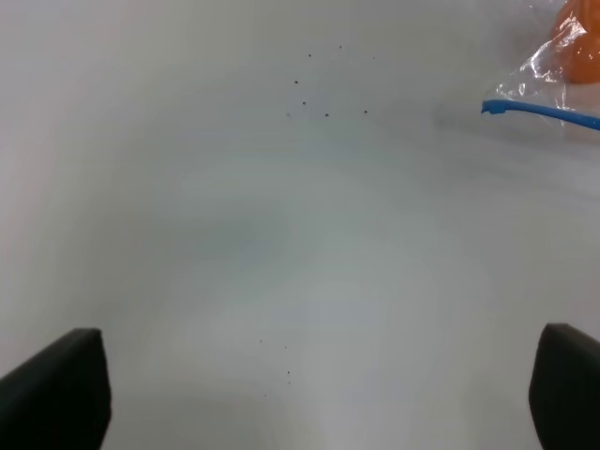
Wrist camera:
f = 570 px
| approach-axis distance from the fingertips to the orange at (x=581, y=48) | 38.7 cm |
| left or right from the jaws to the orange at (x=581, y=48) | right |
